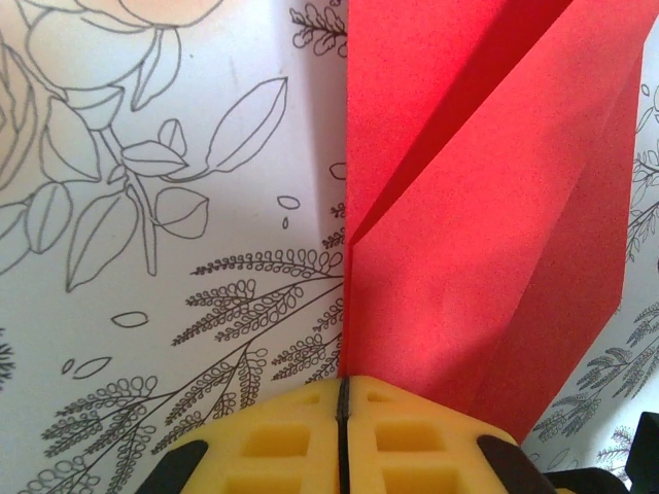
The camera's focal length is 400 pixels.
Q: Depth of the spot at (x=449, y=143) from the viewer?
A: Around 8.6 cm.
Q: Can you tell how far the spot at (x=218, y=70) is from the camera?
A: Approximately 6.6 cm.
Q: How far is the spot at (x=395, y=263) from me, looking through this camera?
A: Roughly 8.7 cm from the viewpoint.
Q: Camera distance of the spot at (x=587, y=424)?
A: About 14.4 cm.
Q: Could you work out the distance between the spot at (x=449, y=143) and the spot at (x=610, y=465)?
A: roughly 15.7 cm
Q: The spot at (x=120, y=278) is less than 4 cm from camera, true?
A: No
